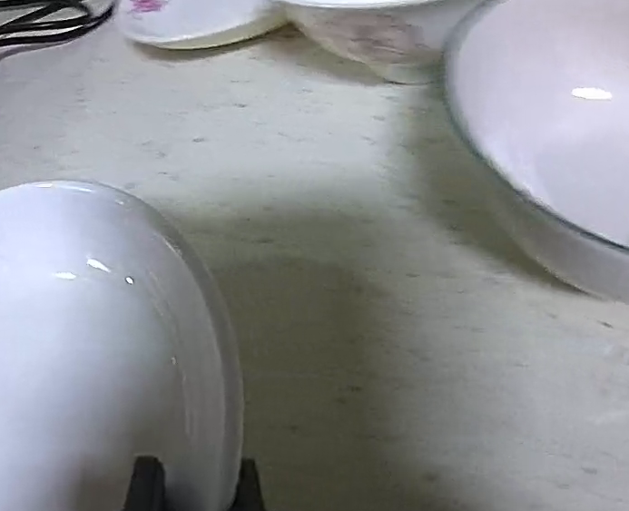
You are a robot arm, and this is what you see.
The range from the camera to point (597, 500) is 0.12 meters.
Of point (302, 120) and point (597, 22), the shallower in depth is point (597, 22).
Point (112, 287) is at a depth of 0.15 meters.
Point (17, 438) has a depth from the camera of 0.14 meters.
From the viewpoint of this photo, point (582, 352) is 0.14 meters away.
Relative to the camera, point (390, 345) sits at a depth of 0.16 meters.
